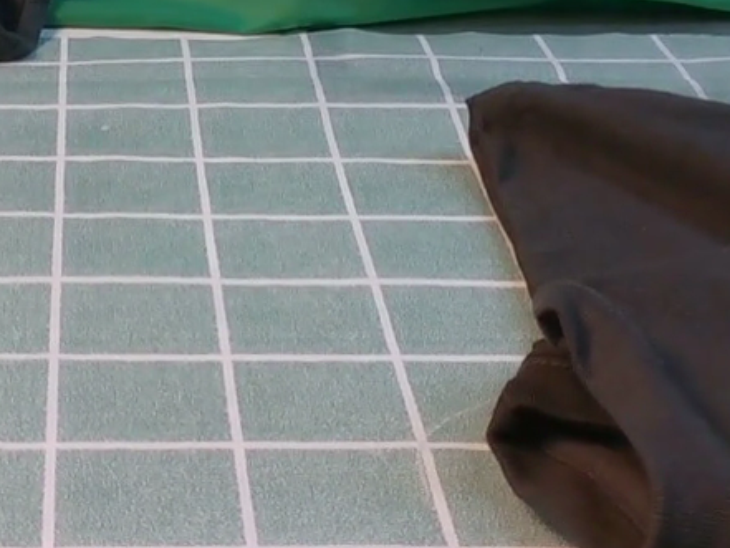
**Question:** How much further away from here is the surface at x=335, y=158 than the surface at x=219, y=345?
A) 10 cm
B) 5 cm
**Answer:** A) 10 cm

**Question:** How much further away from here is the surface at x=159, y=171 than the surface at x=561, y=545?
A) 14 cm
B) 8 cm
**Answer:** A) 14 cm

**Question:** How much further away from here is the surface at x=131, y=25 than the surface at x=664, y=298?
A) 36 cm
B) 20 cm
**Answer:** B) 20 cm

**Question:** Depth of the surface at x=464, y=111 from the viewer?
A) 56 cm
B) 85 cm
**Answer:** A) 56 cm

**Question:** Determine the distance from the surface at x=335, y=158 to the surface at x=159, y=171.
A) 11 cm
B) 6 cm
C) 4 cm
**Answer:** B) 6 cm

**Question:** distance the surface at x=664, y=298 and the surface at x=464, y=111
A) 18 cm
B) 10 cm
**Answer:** A) 18 cm

